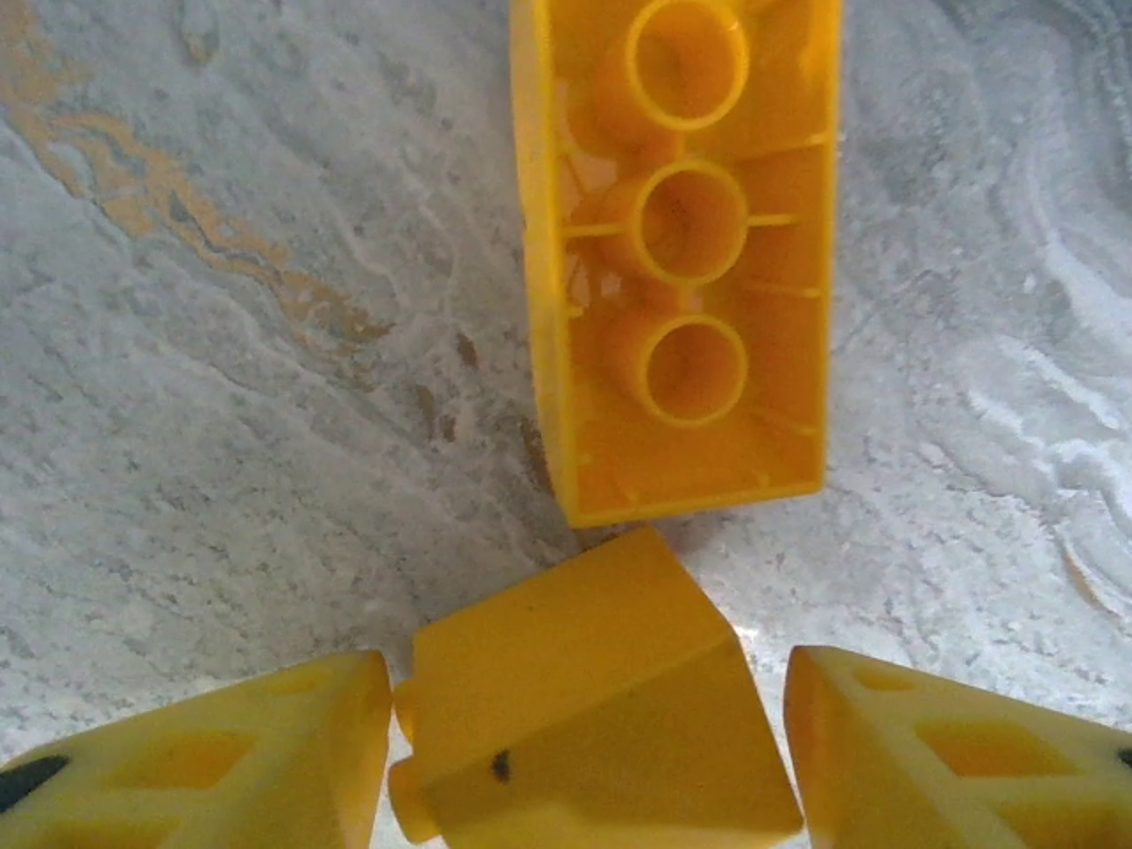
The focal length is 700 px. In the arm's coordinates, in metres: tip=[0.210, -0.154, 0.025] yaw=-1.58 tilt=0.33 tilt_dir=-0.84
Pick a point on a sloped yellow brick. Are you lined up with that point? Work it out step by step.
Sloped yellow brick: pixel (566, 673)
Where the gripper would land: (584, 686)
Offset right in the image ≈ -0.004 m
Offset up in the image ≈ 0.009 m
Image right, in the arm's axes = (cos(yaw), sin(yaw)) = (cos(-1.58), sin(-1.58)) = (-0.009, -1.000)
Image up, in the arm's axes = (-sin(yaw), cos(yaw)) = (1.000, -0.009)
Move = offset right × image right + offset up × image up = -0.004 × (-0.009, -1.000) + 0.009 × (1.000, -0.009) = (0.009, 0.004) m
New position = tip + move = (0.210, -0.154) + (0.009, 0.004) = (0.219, -0.150) m
Length of the move = √(0.009² + 0.004²) = 0.010 m
Lined up (within 0.02 m)? 0.010 < 0.02, so yes
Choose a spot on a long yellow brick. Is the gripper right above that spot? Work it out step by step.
Long yellow brick: pixel (683, 266)
Where the gripper would land: (584, 686)
Offset right in the image ≈ 0.011 m
Offset up in the image ≈ 0.054 m
Image right, in the arm's axes = (cos(yaw), sin(yaw)) = (cos(-1.58), sin(-1.58)) = (-0.009, -1.000)
Image up, in the arm's axes = (-sin(yaw), cos(yaw)) = (1.000, -0.009)
Move = offset right × image right + offset up × image up = 0.011 × (-0.009, -1.000) + 0.054 × (1.000, -0.009) = (0.054, -0.011) m
New position = tip + move = (0.210, -0.154) + (0.054, -0.011) = (0.264, -0.165) m
Length of the move = √(0.054² + (-0.011)²) = 0.055 m
Lined up (within 0.02 m)? 0.055 ≥ 0.02, so no
